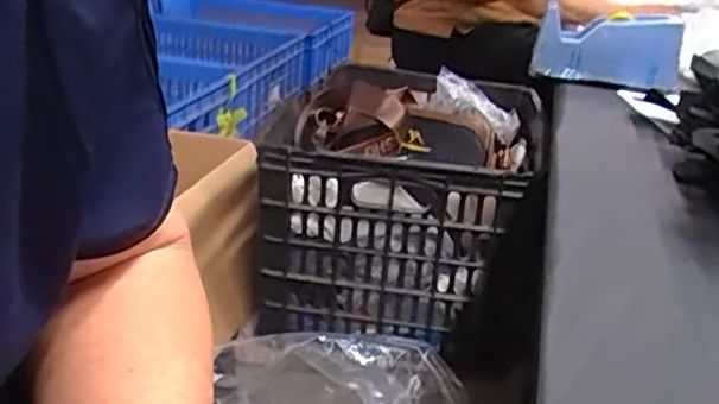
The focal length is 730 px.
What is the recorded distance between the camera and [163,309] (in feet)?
1.05

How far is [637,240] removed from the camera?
57.9cm

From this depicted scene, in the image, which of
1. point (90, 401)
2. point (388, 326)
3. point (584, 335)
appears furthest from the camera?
point (388, 326)

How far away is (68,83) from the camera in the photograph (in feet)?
0.77

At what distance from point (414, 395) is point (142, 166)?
2.008 ft

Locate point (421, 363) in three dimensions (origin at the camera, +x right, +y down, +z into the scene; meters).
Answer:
(0.073, 0.189, 0.861)

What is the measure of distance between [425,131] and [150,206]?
2.163 feet

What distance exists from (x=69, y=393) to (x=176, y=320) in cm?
5.3

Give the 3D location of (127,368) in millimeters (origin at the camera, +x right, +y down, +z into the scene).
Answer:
(-92, 66, 289)

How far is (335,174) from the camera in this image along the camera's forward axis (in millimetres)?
829

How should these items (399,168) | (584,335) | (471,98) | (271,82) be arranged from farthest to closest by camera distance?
(271,82)
(471,98)
(399,168)
(584,335)

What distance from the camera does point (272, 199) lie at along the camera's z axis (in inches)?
33.64

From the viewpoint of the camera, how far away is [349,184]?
834 mm

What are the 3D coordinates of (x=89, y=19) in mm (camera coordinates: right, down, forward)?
(-86, -58, 234)

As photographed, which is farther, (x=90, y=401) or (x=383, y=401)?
(x=383, y=401)

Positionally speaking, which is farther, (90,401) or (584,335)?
(584,335)

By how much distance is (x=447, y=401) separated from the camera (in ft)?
2.70

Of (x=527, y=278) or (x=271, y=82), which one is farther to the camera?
(x=271, y=82)

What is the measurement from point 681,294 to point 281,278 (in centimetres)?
50.3

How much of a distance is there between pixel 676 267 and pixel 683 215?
0.10 meters

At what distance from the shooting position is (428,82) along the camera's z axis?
44.90 inches

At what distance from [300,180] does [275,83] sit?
154.5cm

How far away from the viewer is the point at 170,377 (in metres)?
0.29
